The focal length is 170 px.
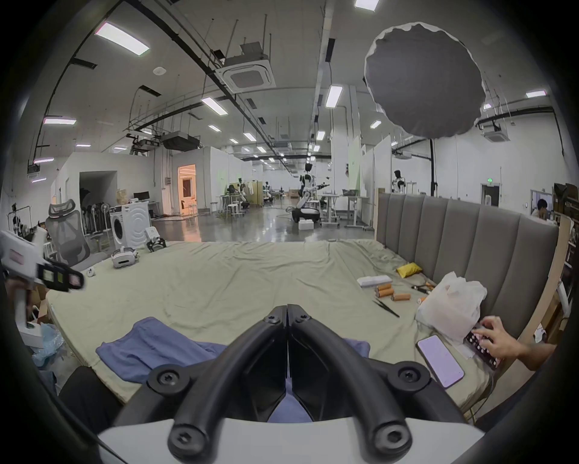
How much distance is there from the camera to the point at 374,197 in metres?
3.20

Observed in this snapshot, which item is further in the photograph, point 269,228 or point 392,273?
point 269,228

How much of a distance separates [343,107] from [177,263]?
6.95 m

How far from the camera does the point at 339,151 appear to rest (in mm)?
5430

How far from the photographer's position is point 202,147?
638.0cm

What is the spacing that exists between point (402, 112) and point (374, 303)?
115.2cm

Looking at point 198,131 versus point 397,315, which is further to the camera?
point 198,131

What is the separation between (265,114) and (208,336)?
8.13 metres

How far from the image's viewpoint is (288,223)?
4.39 metres

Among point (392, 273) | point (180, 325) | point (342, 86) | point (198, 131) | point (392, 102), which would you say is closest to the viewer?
point (180, 325)

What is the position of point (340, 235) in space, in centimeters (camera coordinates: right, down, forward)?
(95.5, 6.2, 314.4)

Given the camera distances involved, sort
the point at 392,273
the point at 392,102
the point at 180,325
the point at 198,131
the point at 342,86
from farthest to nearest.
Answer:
the point at 198,131, the point at 342,86, the point at 392,102, the point at 392,273, the point at 180,325

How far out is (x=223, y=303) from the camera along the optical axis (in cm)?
51.6

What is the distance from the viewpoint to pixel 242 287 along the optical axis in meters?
0.62

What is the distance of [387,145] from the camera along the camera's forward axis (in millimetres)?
2265

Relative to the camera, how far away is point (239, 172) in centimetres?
714.0

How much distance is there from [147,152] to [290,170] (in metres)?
6.55

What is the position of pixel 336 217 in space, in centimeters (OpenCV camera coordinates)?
(122.9, -40.5, 439.5)

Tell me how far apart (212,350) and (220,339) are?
0.04 metres

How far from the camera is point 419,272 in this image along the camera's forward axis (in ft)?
2.03

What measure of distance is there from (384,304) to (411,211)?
19.93 inches

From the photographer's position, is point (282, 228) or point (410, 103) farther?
point (282, 228)

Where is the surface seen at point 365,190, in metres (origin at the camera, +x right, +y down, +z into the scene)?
(1.678, -0.941, 3.515)
